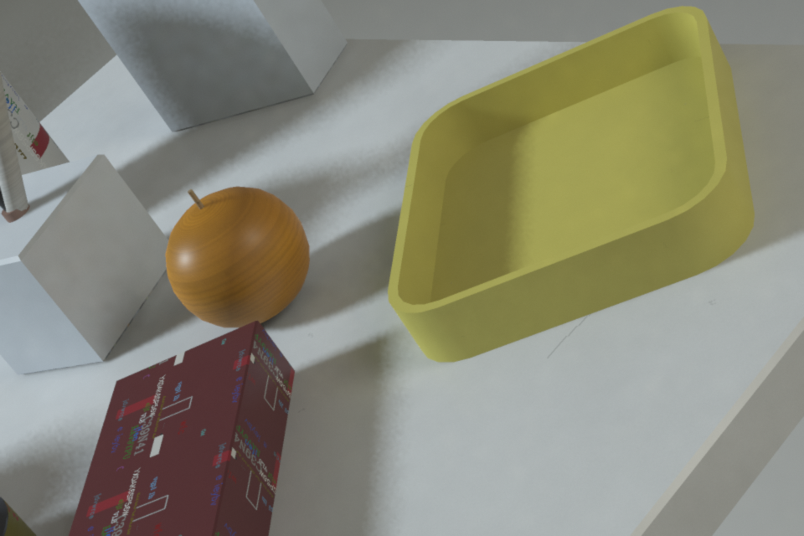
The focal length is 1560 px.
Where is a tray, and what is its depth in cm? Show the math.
Position in the image: (572, 188)
Edge pixels: (395, 246), (739, 120)
Size in the image = sqrt((739 - 395)^2 + (246 - 120)^2) = 366 px
True size: about 15.3 cm
Distance from the camera = focal length * true size / size in the image = 1560 * 15.3 / 366 = 65.2 cm
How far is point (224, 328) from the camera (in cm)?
75.3
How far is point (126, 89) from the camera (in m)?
1.099
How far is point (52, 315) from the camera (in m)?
0.776
